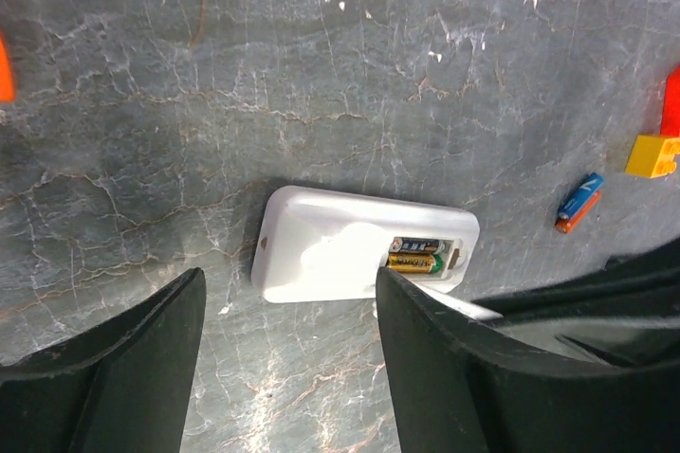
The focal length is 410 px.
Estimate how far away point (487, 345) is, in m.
0.079
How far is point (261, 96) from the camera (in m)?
0.152
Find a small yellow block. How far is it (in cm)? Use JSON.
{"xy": [650, 164], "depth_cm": 32.6}
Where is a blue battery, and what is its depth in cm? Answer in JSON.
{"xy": [594, 180], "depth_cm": 30.3}
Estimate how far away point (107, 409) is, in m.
0.071
